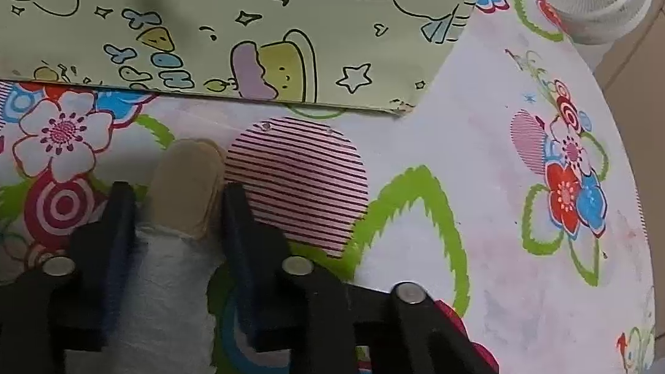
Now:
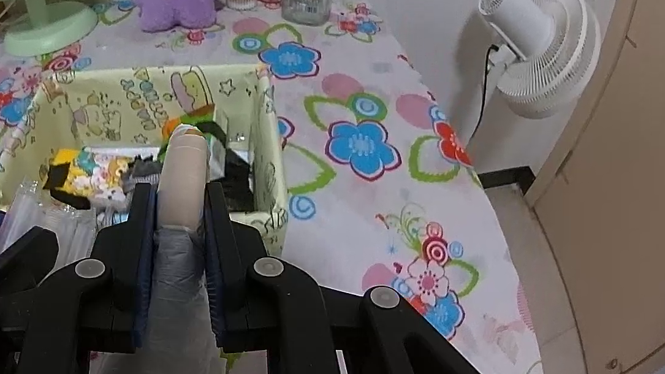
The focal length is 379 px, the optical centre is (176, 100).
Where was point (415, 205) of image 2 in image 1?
[536, 54]
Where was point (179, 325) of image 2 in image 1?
moved
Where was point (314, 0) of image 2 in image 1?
out of view
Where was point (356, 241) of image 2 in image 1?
[491, 76]
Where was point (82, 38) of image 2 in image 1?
out of view
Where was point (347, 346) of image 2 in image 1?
on the gripper
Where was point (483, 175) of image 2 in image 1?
hidden
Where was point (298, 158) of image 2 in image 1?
out of view
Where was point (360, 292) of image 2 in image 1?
[512, 145]
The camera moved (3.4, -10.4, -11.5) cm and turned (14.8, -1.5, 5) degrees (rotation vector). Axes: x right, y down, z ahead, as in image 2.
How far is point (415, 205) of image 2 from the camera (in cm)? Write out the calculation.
In image 1: (536, 54)
Lens distortion: too large to triangulate
Depth ~ 28.2 cm
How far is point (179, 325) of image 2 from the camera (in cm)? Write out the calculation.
In image 1: it moved, so can't triangulate
Depth ~ 9.2 cm
